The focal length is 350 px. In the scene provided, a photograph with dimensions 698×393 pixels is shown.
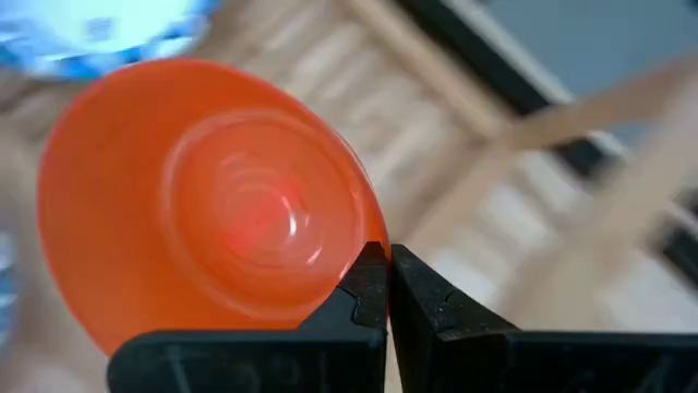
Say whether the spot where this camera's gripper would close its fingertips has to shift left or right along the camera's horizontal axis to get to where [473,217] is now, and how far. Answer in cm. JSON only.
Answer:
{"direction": "right", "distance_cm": 8.2}

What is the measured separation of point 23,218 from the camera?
0.233m

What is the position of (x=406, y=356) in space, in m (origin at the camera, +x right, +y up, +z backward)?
(0.012, -0.035, -0.078)

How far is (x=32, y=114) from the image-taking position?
237mm

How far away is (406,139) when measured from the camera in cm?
27.0

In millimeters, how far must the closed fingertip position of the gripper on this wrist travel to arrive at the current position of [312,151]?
47

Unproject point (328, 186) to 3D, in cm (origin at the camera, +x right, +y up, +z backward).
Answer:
(-0.9, 0.5, -12.8)

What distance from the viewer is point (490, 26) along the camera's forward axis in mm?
278

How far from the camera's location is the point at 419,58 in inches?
10.57

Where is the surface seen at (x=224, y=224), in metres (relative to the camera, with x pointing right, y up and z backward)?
(-0.050, -0.010, -0.137)

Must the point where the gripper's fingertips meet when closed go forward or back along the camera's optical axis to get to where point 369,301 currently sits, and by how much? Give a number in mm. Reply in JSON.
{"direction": "back", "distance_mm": 42}

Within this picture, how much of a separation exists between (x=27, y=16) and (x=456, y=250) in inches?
12.98

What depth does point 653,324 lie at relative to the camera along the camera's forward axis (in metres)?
0.287

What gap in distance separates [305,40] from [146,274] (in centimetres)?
20.1

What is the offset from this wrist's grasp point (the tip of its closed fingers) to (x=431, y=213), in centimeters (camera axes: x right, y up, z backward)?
(4.9, 0.8, -16.0)

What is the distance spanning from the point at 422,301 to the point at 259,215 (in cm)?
8.5

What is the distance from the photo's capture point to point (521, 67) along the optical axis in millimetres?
275

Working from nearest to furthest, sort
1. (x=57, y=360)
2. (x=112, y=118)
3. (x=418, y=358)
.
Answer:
(x=418, y=358) < (x=112, y=118) < (x=57, y=360)

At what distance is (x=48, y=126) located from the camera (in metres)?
0.238

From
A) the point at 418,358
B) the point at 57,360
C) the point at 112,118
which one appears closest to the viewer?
the point at 418,358

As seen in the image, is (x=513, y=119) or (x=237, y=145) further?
(x=513, y=119)

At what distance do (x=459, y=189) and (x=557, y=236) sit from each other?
3.54 inches

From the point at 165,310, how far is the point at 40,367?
0.179 metres

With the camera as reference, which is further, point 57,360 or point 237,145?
point 57,360

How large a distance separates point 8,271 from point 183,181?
19.3 centimetres

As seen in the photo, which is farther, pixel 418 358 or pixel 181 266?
pixel 181 266

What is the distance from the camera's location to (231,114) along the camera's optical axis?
128 mm
